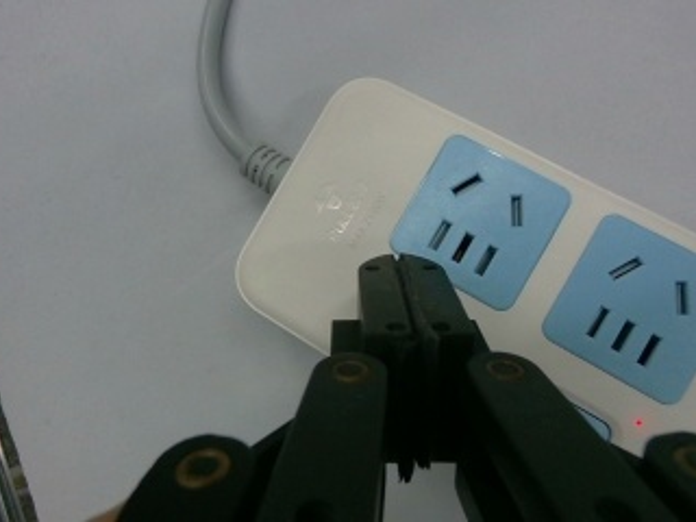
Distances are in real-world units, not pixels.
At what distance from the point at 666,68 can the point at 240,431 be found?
176mm

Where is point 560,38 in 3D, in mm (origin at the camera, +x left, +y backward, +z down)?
(-68, -149, -72)

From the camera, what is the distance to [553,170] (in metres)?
0.116

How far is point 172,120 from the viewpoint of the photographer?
0.552 ft

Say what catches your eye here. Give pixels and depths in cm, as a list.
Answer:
- power strip (551,270): 11.3 cm

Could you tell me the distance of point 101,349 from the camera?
6.45 inches

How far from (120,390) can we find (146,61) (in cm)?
11.7

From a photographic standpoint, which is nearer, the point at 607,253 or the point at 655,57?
the point at 607,253

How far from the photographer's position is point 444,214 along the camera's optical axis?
0.119m

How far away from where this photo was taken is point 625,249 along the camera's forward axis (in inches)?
4.35

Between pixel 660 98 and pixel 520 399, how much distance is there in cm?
12.7

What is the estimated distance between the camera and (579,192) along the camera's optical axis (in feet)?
0.374

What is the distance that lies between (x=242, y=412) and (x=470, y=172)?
0.103 m

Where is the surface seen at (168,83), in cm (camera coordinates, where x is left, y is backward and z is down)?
(6.4, -17.0, -6.4)

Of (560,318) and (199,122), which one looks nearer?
(560,318)

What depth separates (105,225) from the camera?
0.169 m

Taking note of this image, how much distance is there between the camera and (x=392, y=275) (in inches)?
3.66
